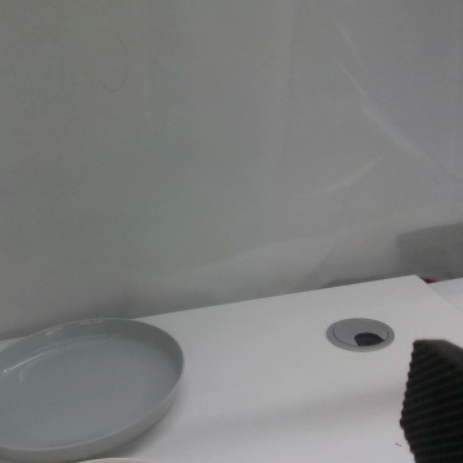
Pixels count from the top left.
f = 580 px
Query: How far must I translate sideways so my jaws align with the grey bowl at pixel (76, 385), in millimeters?
Result: left by 68
